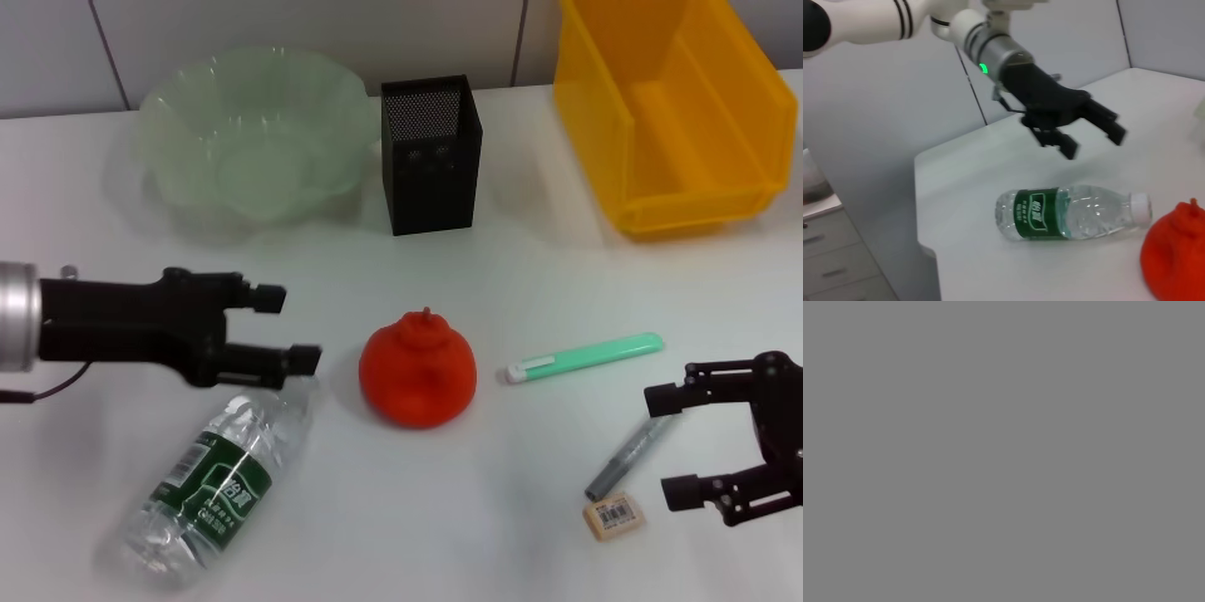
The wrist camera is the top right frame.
1. How much does the bottle seen at [1066, 213] measure along its longest side?
~18.1 centimetres
2. I'm about to grab the bottle seen at [1066, 213]. How wide is it?
~6.1 centimetres
